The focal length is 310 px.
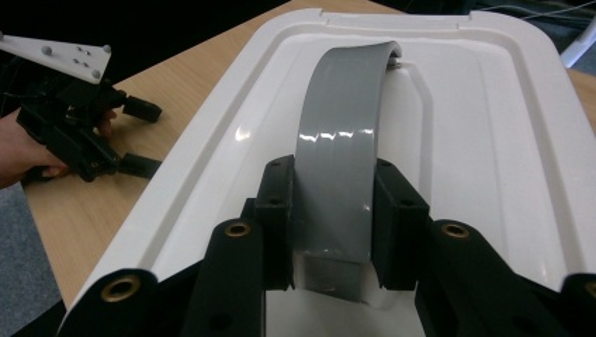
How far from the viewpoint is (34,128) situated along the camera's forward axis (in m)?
0.266

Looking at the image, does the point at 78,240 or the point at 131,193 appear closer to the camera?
the point at 78,240

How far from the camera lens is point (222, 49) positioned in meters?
0.497

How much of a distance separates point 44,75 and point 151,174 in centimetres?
12.3

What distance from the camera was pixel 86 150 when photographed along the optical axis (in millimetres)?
273

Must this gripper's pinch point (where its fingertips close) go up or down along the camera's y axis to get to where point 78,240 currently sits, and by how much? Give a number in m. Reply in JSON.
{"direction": "down", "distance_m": 0.063}

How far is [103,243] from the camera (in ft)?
0.939

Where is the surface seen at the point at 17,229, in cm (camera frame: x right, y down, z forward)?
(-96.0, 21.1, 104.1)

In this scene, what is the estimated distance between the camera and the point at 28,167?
0.953ft

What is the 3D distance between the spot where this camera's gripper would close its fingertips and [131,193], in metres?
0.280

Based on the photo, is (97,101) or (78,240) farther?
(97,101)

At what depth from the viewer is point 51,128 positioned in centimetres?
26.2

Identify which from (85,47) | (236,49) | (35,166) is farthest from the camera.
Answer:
(236,49)

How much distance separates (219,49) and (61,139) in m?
0.298

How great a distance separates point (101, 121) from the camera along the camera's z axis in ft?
1.147

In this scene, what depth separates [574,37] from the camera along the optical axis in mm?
1439

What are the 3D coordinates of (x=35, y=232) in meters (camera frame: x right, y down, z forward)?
(-0.885, 0.218, 1.026)

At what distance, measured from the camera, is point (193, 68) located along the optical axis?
468 millimetres

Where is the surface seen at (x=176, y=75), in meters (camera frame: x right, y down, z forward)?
(-0.183, -0.141, 0.461)

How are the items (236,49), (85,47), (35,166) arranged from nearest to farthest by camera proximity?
(85,47) → (35,166) → (236,49)

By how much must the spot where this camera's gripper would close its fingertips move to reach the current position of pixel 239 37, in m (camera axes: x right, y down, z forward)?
(-0.107, -0.229, 0.405)

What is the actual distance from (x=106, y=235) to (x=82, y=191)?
72mm

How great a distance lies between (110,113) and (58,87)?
0.085 m

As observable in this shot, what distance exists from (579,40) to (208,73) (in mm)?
1708

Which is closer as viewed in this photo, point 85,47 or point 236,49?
point 85,47

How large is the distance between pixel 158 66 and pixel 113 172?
253 millimetres
